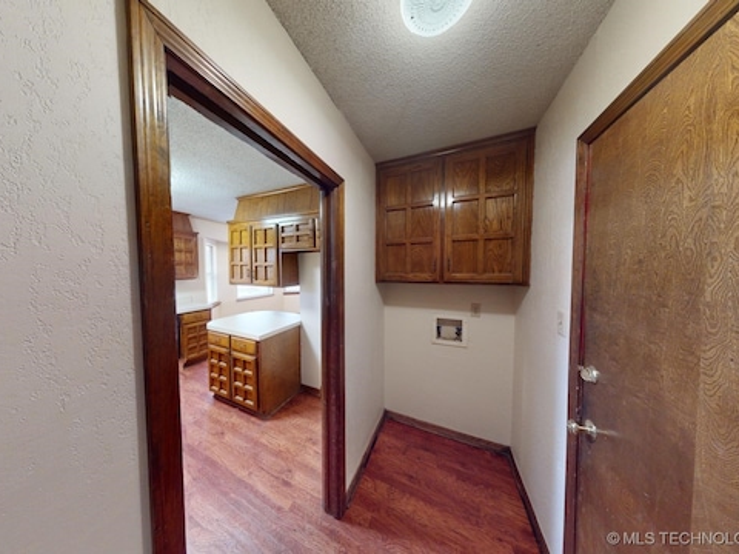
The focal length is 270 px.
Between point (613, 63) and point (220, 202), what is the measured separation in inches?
120

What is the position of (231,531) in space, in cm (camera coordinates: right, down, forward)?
(-74, 135, 136)

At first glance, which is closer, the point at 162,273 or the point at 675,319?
the point at 162,273

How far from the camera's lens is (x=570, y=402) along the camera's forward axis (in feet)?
3.69

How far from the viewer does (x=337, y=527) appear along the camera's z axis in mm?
1414

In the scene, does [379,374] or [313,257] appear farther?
[313,257]

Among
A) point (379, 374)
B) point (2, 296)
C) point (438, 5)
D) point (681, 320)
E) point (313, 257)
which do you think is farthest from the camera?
point (313, 257)

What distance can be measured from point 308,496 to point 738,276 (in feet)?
6.46

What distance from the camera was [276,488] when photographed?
1.62 metres

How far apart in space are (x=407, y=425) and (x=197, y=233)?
371cm

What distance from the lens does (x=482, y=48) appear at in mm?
1061

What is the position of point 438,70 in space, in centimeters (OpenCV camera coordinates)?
(27, -86, 115)

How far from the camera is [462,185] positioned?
1.84 meters

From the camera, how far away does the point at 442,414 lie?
216 centimetres

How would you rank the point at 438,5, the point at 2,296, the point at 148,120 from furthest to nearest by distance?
the point at 438,5
the point at 148,120
the point at 2,296

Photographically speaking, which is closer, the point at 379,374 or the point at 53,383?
the point at 53,383

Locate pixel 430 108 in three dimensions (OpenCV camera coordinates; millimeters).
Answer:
(291, -860, 1404)

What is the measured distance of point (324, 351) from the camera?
147 centimetres

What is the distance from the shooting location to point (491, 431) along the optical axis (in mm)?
2044

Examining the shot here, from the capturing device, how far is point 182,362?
138 inches

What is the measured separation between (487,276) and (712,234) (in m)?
1.19

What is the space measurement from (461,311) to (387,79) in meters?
1.57

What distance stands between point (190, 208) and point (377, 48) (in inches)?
122
